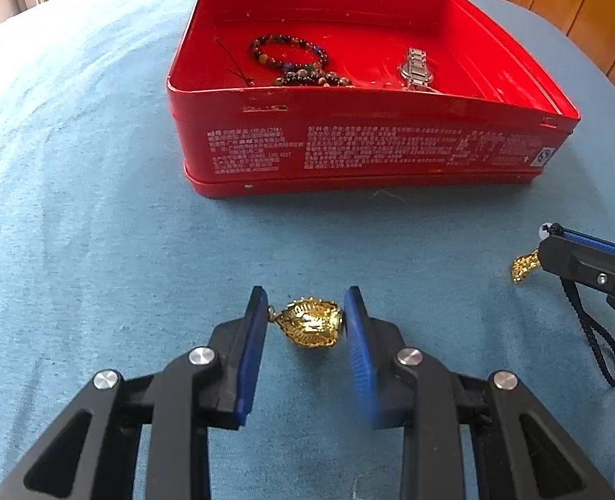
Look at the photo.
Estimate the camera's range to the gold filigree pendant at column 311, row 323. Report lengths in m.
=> 0.12 metres, roughly.
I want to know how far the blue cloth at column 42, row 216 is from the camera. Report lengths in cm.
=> That's 15 centimetres.
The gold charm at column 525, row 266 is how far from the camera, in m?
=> Approximately 0.15 metres.
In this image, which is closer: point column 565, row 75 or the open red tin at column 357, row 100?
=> The open red tin at column 357, row 100 is closest.
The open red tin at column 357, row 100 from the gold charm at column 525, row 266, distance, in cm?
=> My estimate is 13 centimetres.
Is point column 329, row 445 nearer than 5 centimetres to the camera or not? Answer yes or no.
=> No
